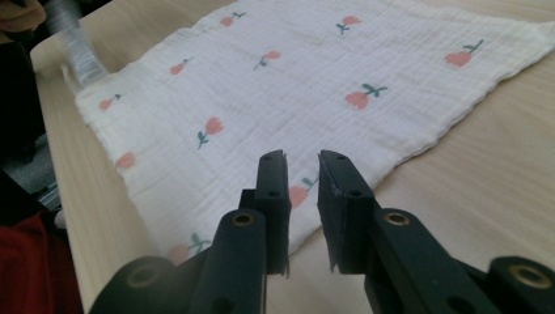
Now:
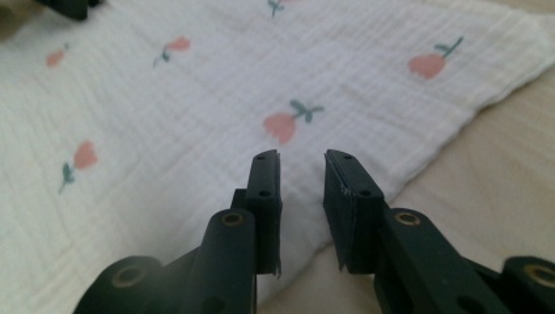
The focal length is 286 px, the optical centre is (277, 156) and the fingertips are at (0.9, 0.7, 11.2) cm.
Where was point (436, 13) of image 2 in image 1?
[462, 26]
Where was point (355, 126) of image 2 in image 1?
[411, 96]
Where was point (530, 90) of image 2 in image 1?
[534, 69]
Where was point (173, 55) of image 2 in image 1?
[269, 62]
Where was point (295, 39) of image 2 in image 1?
[359, 48]
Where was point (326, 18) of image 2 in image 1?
[381, 34]
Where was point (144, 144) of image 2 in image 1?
[259, 115]
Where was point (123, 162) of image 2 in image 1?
[245, 128]
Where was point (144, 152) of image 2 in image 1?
[260, 120]
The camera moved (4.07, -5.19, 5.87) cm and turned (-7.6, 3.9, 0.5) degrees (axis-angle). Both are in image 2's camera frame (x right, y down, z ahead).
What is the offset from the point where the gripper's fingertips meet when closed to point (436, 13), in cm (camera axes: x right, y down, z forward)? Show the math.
Match in image 1: (462, 26)
Lens distortion: small
Corrected for the turn = (462, 26) rotated by (7.6, -3.9, -0.5) degrees = (446, -18)
Parallax in y = -18 − 13 = -31 px
Pixels from centre = -18 − 156 = -174 px
Depth = (focal length × move down − pixels from centre × move ahead) / parallax = (286 × (-5.19) − (-174) × 5.87) / (-31) = (-1484.34 − (-1021.38)) / (-31) = -462.96 / (-31) = 14.9 cm
Right of the camera ≈ 8.5 cm
Down from the camera ≈ -7.6 cm
From the fingertips = (right, down, depth) − fingertips = (8.5, -7.6, 14.9) − (0.9, 0.7, 11.2) = (7.6, -8.3, 3.7) cm
Is that point where the fingertips would close? no
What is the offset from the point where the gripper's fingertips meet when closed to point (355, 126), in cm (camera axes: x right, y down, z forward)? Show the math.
Match in image 1: (411, 96)
Lens distortion: small
Corrected for the turn = (411, 96) rotated by (7.6, -3.9, -0.5) degrees = (392, 56)
Parallax in y = 56 − 126 = -70 px
Pixels from centre = 56 − 156 = -100 px
Depth = (focal length × move down − pixels from centre × move ahead) / parallax = (286 × (-5.19) − (-100) × 5.87) / (-70) = (-1484.34 − (-587)) / (-70) = -897.34 / (-70) = 12.8 cm
Right of the camera = (x − centre x) × depth / focal length = (355 − 277) × 12.8 / 286 = 3.5 cm
Down from the camera = (y − centre y) × depth / focal length = (126 − 156) × 12.8 / 286 = -1.3 cm
From the fingertips = (right, down, depth) − fingertips = (3.5, -1.3, 12.8) − (0.9, 0.7, 11.2) = (2.6, -2.0, 1.6) cm
Is that point where the fingertips would close? no
